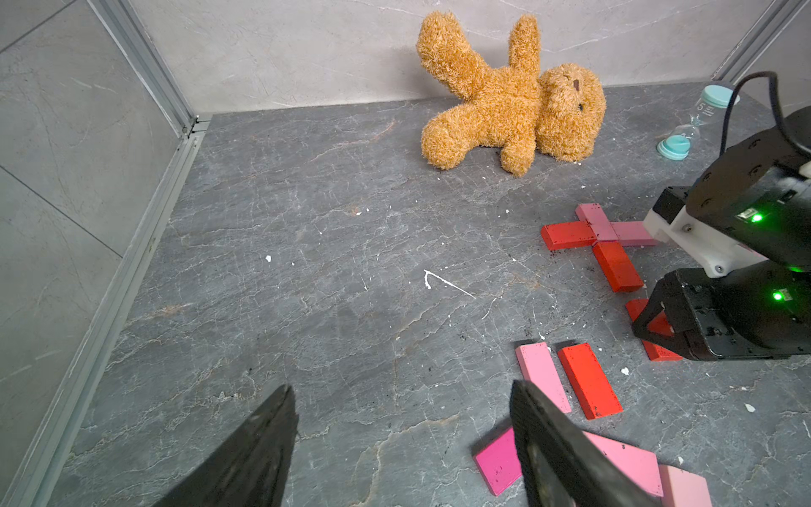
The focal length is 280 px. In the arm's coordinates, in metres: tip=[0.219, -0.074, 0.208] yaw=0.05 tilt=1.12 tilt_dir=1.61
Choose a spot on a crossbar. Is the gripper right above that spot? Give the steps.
Crossbar: at (603, 230)
Going straight down, the gripper lands at: (402, 445)
Gap right in the image ≈ 0.263 m
Gap up in the image ≈ 0.217 m
Image right, in the arm's axes = (cos(yaw), sin(yaw)) = (cos(0.05), sin(0.05)) = (0.999, 0.050)
Image up, in the arm's axes = (-sin(yaw), cos(yaw)) = (-0.050, 0.999)
Move = gap right · image right + gap up · image up = 0.263 · (0.999, 0.050) + 0.217 · (-0.050, 0.999) = (0.252, 0.230) m
New position = tip + move = (0.219, -0.074) + (0.252, 0.230) = (0.471, 0.156) m
Distance to move = √(0.252² + 0.230²) = 0.341 m
Lined up (within 0.02 m)? 0.341 ≥ 0.02, so no
